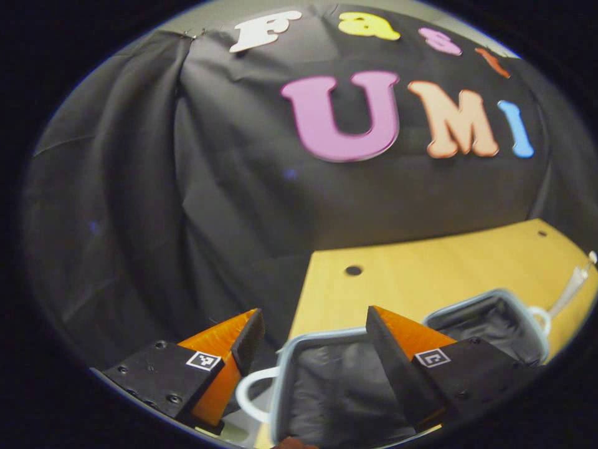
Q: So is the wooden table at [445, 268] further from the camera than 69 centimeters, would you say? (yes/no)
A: No
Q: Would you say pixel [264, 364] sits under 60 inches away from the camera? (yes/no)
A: Yes
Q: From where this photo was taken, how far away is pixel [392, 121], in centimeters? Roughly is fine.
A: 42 centimeters
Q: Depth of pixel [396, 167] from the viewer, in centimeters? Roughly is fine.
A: 49 centimeters
